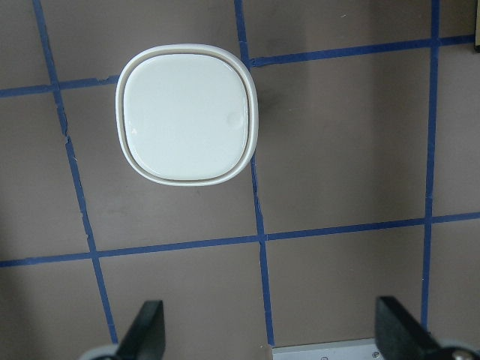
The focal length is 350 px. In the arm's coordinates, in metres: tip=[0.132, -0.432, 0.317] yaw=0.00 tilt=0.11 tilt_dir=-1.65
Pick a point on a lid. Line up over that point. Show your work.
Lid: pixel (187, 112)
Going straight down, the gripper lands at: (253, 175)
Error right in the image ≈ -0.062 m
Error up in the image ≈ 0.086 m
Image right, in the arm's axes = (cos(yaw), sin(yaw)) = (cos(0.00), sin(0.00)) = (1.000, 0.000)
Image up, in the arm's axes = (-sin(yaw), cos(yaw)) = (0.000, 1.000)
Move = error right × image right + error up × image up = -0.062 × (1.000, 0.000) + 0.086 × (0.000, 1.000) = (-0.062, 0.086) m
New position = tip + move = (0.132, -0.432) + (-0.062, 0.086) = (0.070, -0.346) m
Length of the move = √((-0.062)² + 0.086²) = 0.106 m
Lined up before the move (within 0.02 m)? 0.106 ≥ 0.02, so no
